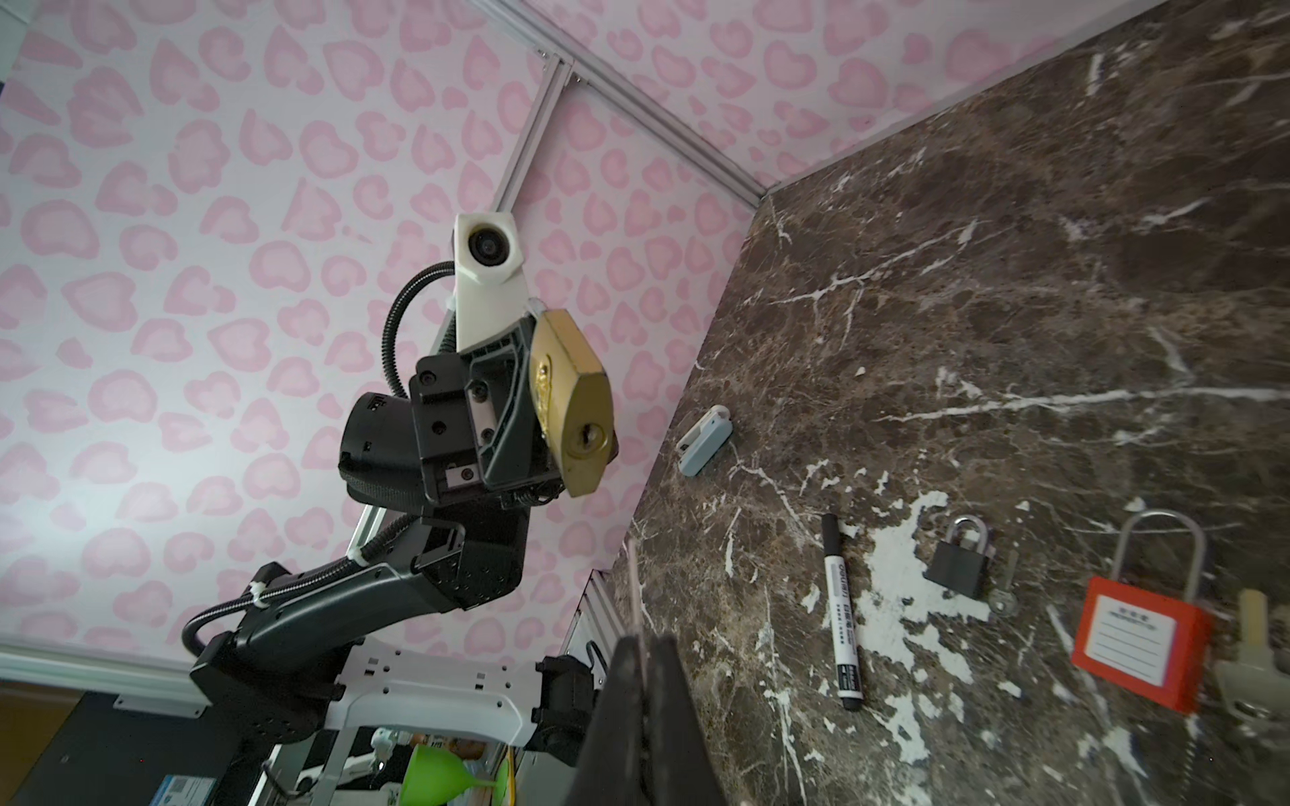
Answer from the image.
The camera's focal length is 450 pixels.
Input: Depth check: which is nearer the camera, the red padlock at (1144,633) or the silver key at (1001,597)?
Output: The red padlock is nearer.
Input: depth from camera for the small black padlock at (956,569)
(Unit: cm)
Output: It's about 30.6 cm away.
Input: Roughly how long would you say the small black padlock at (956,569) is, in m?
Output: Looks like 0.050 m.
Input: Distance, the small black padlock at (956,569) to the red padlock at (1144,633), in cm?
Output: It comes to 9.3 cm.
